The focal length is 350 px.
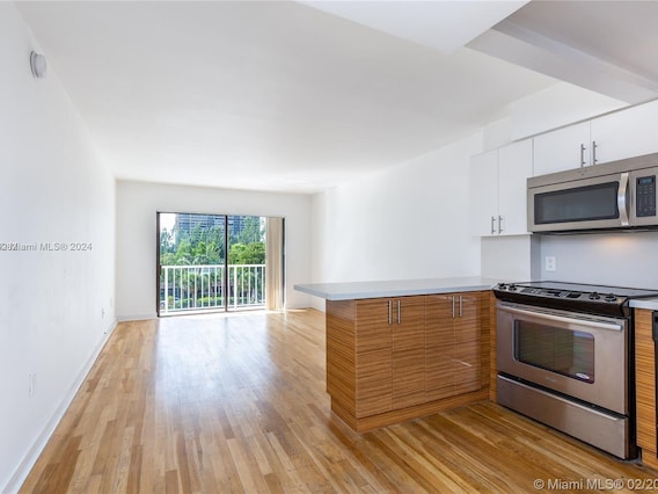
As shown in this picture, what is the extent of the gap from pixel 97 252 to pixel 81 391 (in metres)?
1.81

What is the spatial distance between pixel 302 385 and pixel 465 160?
9.44 ft

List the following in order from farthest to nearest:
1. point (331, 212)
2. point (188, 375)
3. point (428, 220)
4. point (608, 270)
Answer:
point (331, 212), point (428, 220), point (188, 375), point (608, 270)

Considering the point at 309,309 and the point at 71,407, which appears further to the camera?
the point at 309,309

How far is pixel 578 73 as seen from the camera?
2.19m

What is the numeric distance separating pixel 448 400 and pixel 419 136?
259 cm

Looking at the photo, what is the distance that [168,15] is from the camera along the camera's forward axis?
1806 mm

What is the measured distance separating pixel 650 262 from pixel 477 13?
7.13 ft

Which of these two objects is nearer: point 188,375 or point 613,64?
point 613,64

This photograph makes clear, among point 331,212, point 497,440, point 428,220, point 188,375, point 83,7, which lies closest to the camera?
point 83,7

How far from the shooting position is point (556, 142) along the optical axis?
2732 millimetres

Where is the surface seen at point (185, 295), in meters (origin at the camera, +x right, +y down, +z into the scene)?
(-2.77, 0.93, 6.74)

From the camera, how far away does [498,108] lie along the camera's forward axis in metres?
3.13

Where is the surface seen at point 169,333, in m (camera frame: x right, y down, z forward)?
(-2.38, 1.29, 5.18)

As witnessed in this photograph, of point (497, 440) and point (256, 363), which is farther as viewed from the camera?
point (256, 363)

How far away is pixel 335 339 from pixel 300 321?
353 cm

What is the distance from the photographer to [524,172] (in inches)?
117

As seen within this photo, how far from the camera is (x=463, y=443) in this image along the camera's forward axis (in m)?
2.24

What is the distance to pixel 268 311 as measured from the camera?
23.1ft

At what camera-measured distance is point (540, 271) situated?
312 centimetres

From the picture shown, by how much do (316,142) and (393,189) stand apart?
1.66 meters

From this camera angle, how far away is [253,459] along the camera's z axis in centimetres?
202

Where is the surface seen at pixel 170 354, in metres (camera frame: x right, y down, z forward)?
(-1.88, 1.27, 4.12)
